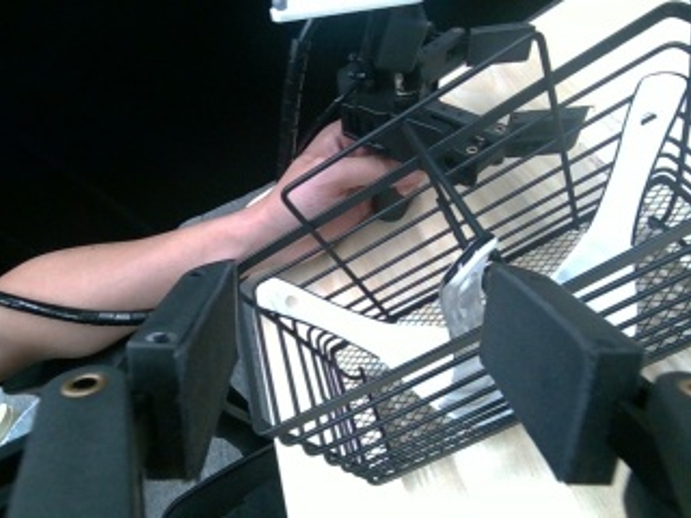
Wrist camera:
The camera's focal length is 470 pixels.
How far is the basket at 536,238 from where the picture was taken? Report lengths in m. 0.289 m
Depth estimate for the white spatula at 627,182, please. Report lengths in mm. 198 mm
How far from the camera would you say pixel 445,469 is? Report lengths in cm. 25.1 cm
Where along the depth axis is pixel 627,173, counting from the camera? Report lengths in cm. 19.7 cm
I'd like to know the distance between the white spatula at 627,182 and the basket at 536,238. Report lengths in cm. 9.3 cm
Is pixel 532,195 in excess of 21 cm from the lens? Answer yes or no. yes
